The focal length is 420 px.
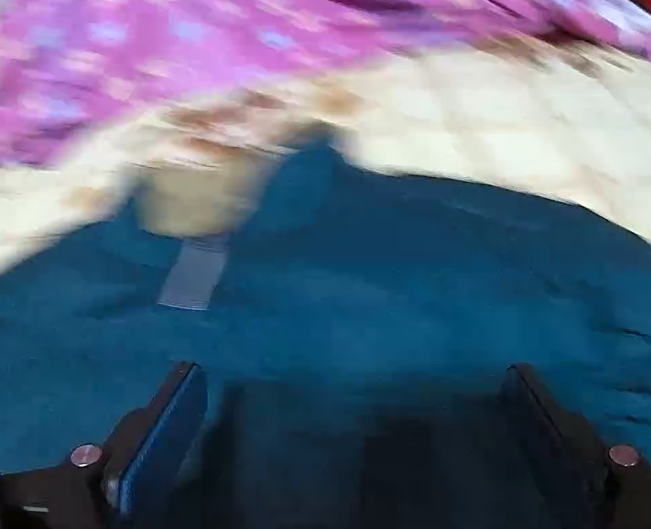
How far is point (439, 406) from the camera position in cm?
16.2

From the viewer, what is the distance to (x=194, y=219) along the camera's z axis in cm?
28.8

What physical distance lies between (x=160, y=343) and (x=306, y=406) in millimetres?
89

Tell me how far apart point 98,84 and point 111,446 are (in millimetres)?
588

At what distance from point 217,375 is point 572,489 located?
160 mm

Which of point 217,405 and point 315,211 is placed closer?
point 217,405

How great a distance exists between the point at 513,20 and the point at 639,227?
0.525 metres

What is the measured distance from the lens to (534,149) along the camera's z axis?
0.309 meters

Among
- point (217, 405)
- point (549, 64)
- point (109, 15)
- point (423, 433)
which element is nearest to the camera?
point (423, 433)

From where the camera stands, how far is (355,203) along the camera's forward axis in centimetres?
24.5

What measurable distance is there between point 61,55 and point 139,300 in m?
0.496

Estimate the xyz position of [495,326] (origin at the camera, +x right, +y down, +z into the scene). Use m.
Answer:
(0.079, 0.029, 0.183)

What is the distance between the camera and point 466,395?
0.163m

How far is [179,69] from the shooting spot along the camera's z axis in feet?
1.796

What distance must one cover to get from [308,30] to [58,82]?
414 mm

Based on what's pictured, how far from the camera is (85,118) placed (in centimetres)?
50.0

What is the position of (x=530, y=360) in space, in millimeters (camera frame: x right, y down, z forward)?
(92, 44, 170)

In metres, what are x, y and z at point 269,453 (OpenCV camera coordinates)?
(-0.023, 0.076, 0.156)

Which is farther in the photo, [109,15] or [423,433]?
[109,15]

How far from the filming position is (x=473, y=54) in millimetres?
485

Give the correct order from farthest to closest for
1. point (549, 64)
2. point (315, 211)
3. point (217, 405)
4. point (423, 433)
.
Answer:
point (549, 64), point (315, 211), point (217, 405), point (423, 433)

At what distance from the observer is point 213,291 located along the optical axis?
228 millimetres

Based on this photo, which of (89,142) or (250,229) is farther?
(89,142)
